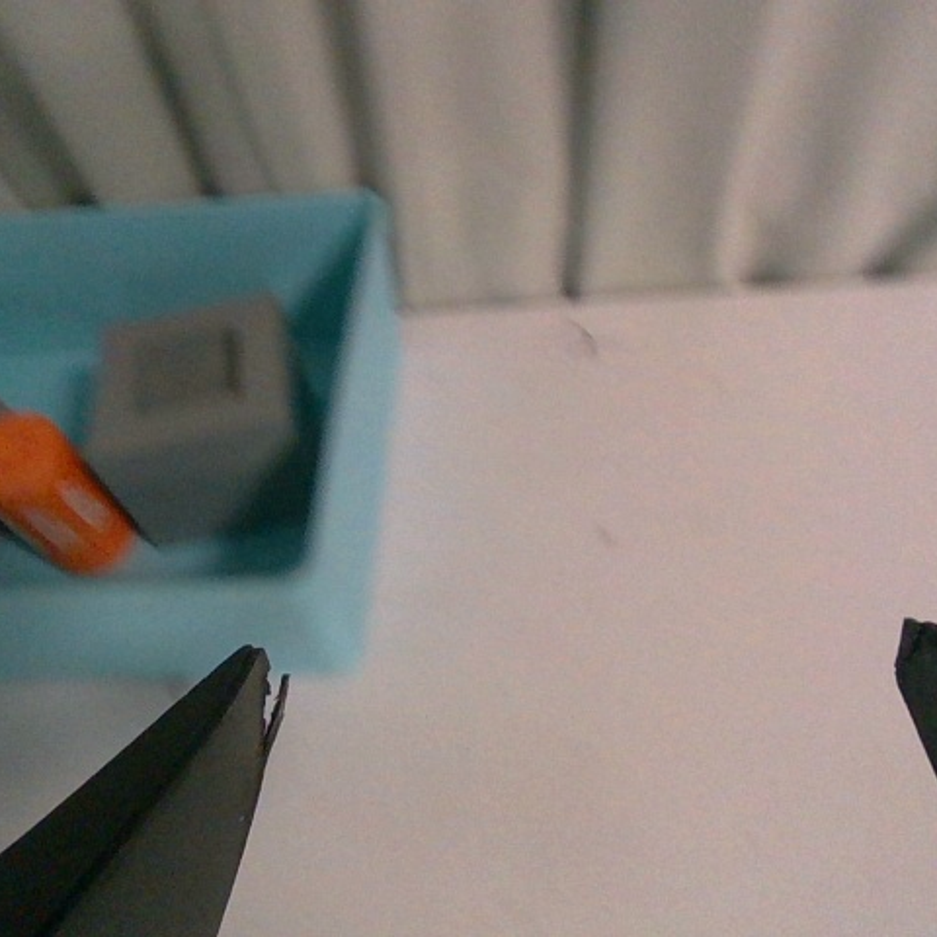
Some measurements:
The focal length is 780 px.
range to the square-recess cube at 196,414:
365mm
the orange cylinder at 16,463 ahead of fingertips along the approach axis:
235mm
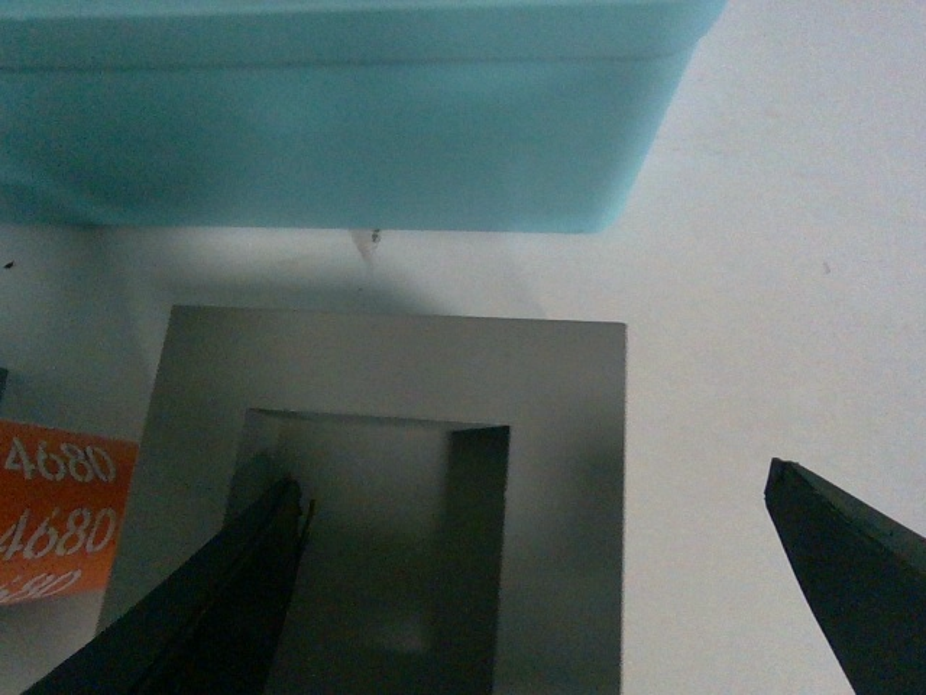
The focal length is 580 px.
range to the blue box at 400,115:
138mm
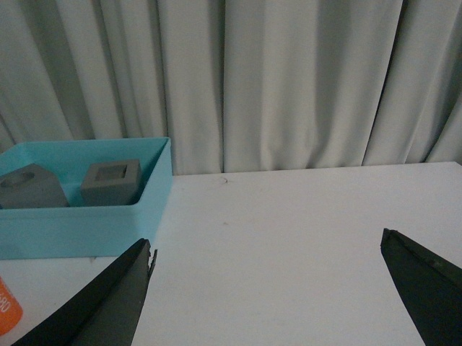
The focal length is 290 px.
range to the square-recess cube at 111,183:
481mm
